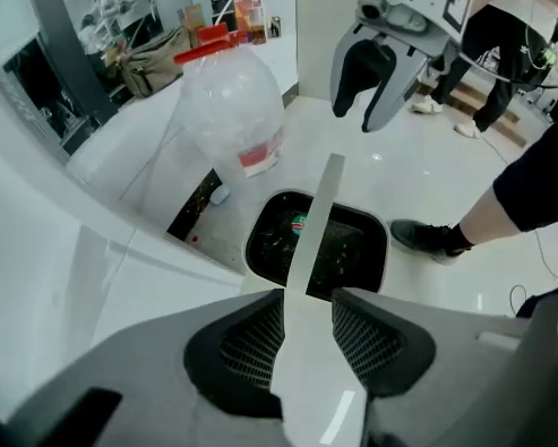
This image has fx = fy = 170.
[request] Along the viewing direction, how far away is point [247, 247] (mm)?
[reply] It's roughly 354 mm from the lens.
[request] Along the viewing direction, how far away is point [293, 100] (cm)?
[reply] It's about 94.9 cm away.
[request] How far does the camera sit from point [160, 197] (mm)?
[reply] Roughly 479 mm.
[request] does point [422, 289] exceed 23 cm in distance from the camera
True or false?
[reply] true
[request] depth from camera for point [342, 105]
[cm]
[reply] Looks like 16.7 cm.
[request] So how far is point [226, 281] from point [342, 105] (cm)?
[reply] Best guess: 42.7 cm.
